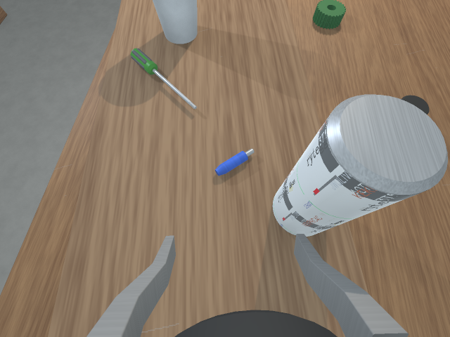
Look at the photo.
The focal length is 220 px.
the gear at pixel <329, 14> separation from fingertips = 36 cm.
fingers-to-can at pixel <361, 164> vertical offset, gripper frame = Up: 6 cm.
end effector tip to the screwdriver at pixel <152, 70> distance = 24 cm.
